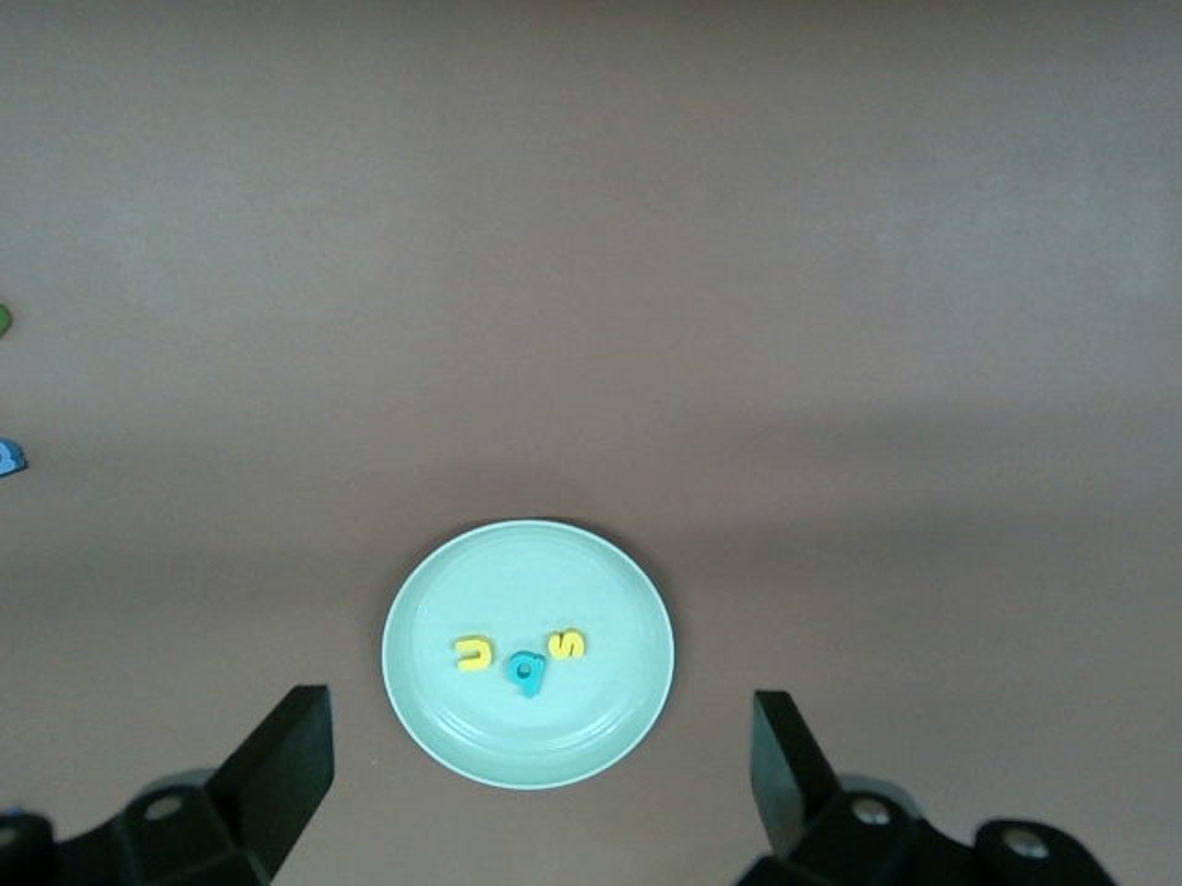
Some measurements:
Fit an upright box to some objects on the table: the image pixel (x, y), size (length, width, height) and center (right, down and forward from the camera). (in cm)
- turquoise plate: [527, 654]; [19.4, 19.0, 2.0]; [-4.3, 14.9, 49.9] cm

